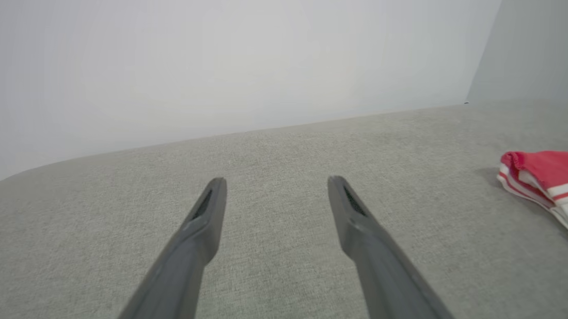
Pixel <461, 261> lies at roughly 196 millimeters from the camera.
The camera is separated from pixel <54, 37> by 378 millimeters.
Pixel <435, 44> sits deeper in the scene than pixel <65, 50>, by 200 millimeters.
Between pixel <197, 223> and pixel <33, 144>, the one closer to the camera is pixel <197, 223>.
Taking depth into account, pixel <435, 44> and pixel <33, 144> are 880 millimeters apart.
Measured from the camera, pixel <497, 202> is 241 millimeters away.
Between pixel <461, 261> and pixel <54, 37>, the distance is 599 millimeters.
